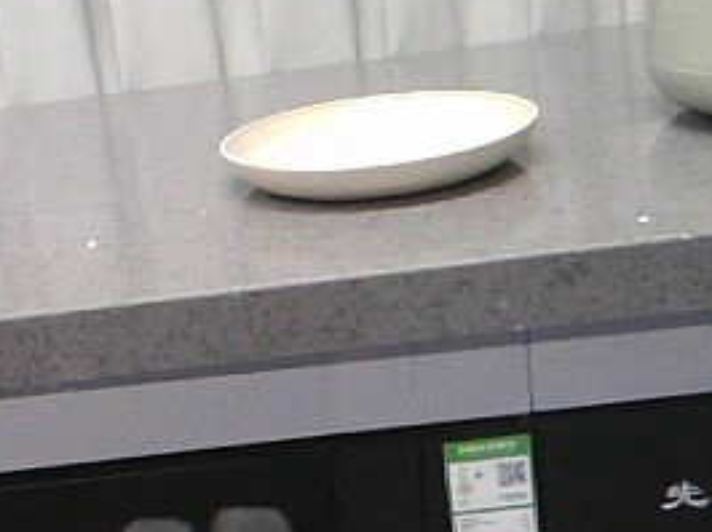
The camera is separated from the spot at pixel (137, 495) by 68.9cm.
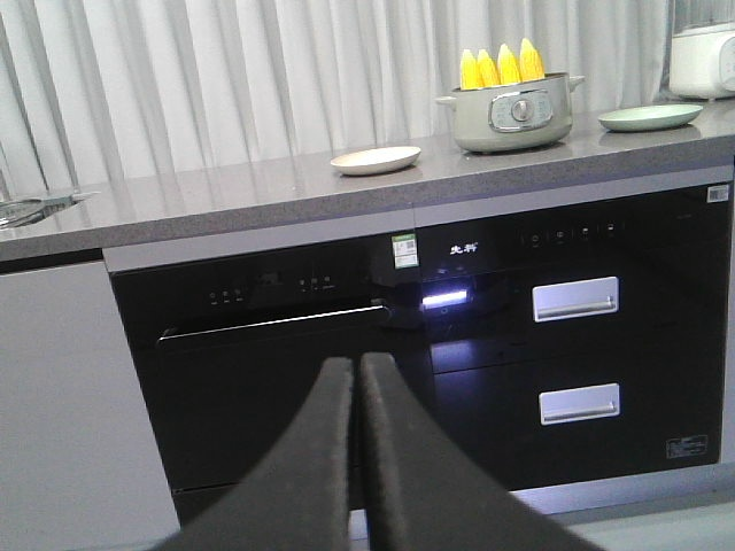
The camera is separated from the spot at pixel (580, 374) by 116.2cm.
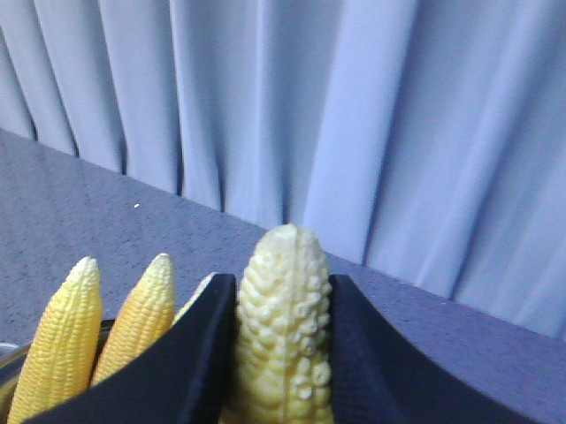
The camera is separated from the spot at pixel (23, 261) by 62.8cm.
